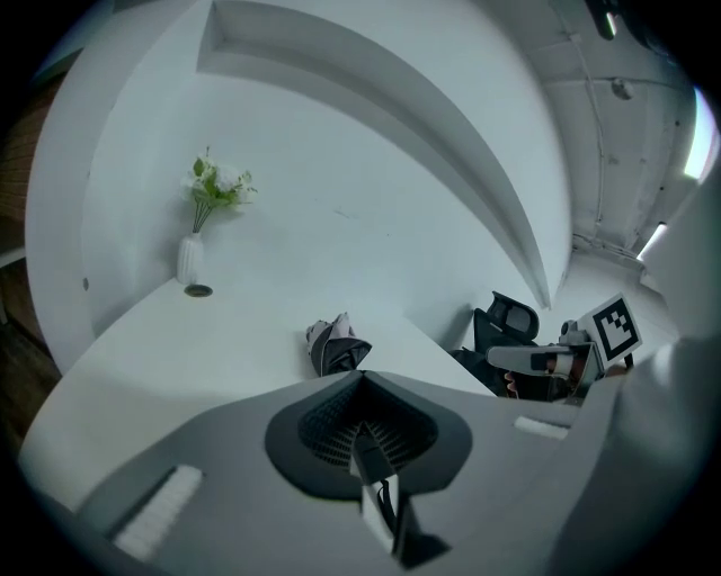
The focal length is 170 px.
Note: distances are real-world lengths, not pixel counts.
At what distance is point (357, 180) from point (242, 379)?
0.529 metres

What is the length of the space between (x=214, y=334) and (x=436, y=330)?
0.913m

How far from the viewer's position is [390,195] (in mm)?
499

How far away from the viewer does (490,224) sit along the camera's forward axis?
0.750 meters

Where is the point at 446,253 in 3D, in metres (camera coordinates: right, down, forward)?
(0.374, -0.146, 0.682)

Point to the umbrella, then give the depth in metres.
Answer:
[336, 348], 0.232 metres

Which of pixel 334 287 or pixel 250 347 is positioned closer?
pixel 250 347

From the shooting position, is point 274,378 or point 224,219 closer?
point 274,378

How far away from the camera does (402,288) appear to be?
0.652m

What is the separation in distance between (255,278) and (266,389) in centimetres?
33.2

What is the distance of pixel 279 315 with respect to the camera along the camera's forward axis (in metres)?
0.373

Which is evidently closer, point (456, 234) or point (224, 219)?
point (224, 219)

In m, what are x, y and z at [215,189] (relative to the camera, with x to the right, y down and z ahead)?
(-0.257, -0.175, 0.224)

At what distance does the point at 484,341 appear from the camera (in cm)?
83.9

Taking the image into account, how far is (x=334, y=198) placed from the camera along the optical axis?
441mm

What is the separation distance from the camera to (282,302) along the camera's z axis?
436 millimetres

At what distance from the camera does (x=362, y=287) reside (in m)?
0.578

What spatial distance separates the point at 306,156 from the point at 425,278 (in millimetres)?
599
